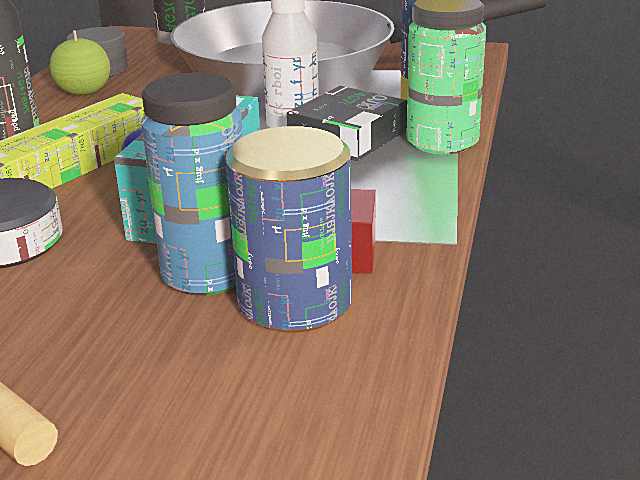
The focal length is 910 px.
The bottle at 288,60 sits 813 mm from the camera.
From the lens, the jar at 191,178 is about 556 mm away.
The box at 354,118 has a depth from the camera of 789 mm.
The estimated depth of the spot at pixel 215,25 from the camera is 1054 mm.
